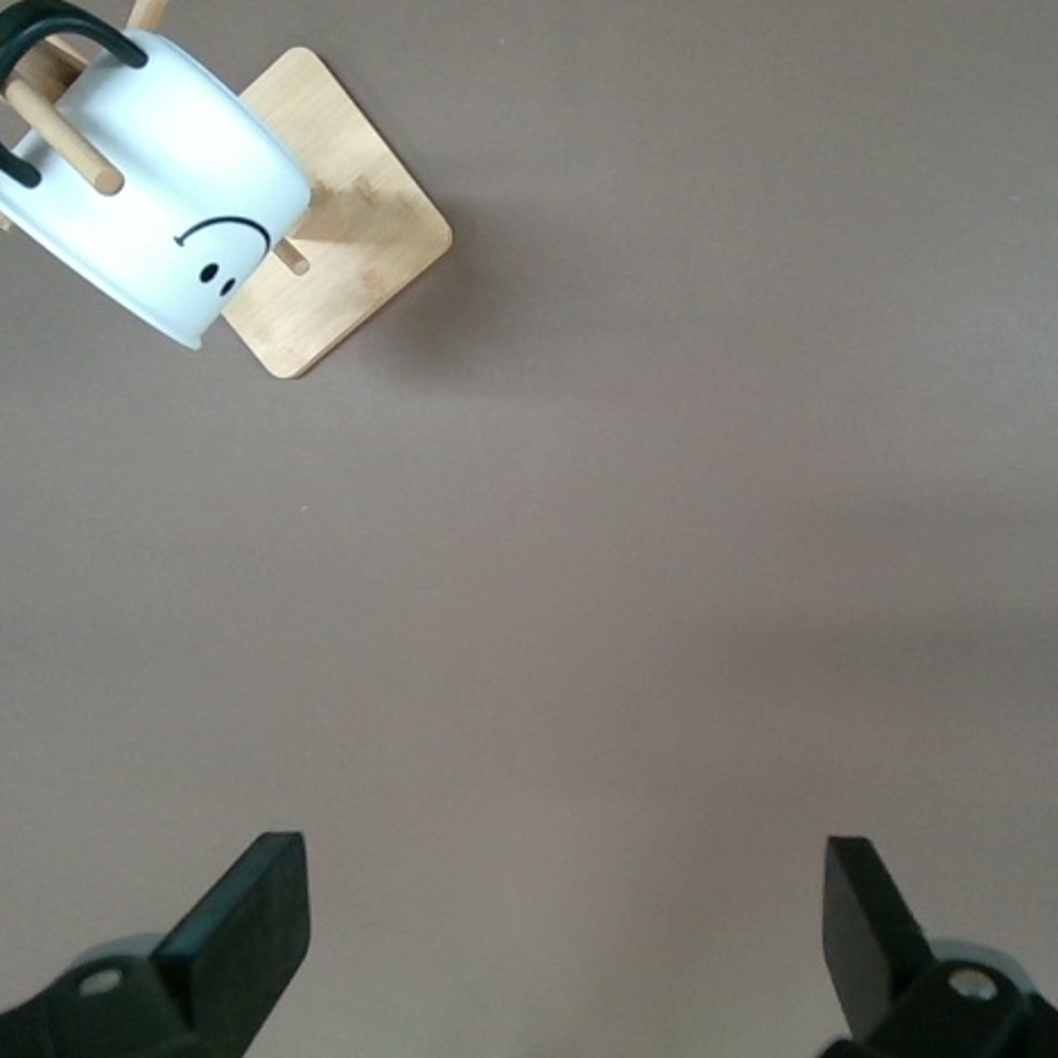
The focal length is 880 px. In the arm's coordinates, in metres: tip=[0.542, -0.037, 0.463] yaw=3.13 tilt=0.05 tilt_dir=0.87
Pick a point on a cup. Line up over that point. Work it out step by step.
Cup: at (148, 202)
Spot straight below the gripper: (629, 555)
Offset right in the picture ~ -0.166 m
Offset up in the picture ~ 0.174 m
Picture right, in the arm's axes = (cos(yaw), sin(yaw)) = (cos(3.13), sin(3.13)) = (-1.000, 0.012)
Picture up, in the arm's axes = (-sin(yaw), cos(yaw)) = (-0.012, -1.000)
Move = offset right * picture right + offset up * picture up = -0.166 * (-1.000, 0.012) + 0.174 * (-0.012, -1.000) = (0.164, -0.176) m
New position = tip + move = (0.542, -0.037) + (0.164, -0.176) = (0.706, -0.213) m
Distance to move = sqrt(0.164**2 + (-0.176)**2) = 0.241 m
Lined up before the move (within 0.02 m)? 0.241 >= 0.02, so no
